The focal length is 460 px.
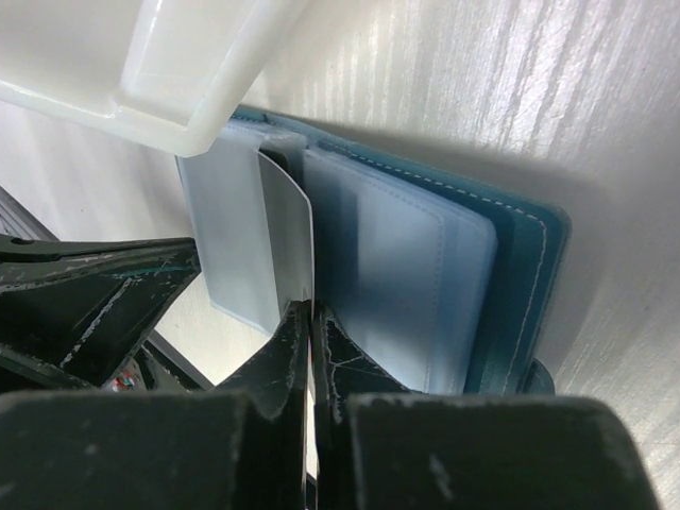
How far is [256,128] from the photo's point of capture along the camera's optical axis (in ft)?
0.50

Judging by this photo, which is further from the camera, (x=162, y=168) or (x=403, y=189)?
(x=162, y=168)

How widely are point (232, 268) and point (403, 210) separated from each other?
0.10 metres

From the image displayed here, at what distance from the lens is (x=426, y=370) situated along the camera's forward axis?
0.14 m

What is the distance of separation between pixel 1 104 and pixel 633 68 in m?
0.45

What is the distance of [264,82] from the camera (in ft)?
0.48

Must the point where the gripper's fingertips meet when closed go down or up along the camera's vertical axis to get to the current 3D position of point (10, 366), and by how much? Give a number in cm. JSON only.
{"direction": "down", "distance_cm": 2.8}

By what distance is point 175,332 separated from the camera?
31.9cm

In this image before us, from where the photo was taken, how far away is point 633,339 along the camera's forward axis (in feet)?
0.34

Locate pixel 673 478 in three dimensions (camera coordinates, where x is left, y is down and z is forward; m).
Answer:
(-0.079, 0.053, 0.113)

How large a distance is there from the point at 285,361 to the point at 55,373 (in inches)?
6.00

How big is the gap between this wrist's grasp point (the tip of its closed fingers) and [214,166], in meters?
0.07

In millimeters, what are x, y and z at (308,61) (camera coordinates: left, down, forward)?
(9, -55, 130)

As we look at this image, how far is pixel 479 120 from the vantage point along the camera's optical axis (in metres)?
0.10

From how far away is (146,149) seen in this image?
0.731 feet

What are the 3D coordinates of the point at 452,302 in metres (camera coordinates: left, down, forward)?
(-0.029, 0.012, 0.122)

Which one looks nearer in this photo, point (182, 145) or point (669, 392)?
point (669, 392)

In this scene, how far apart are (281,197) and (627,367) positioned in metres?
0.11

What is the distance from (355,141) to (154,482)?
0.375ft

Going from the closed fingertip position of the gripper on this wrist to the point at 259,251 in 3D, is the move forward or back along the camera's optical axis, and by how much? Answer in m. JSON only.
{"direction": "forward", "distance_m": 0.028}

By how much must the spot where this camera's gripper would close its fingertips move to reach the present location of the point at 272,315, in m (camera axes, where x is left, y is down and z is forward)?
(0.019, 0.008, 0.042)

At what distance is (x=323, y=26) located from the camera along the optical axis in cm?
12.2

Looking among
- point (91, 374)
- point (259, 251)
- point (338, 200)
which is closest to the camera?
point (338, 200)

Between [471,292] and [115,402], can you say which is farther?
[471,292]

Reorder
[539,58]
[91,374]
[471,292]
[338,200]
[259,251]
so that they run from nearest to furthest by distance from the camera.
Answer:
[539,58] < [471,292] < [338,200] < [259,251] < [91,374]

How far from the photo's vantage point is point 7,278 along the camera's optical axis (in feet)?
0.57

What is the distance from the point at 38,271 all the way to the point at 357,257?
13.4cm
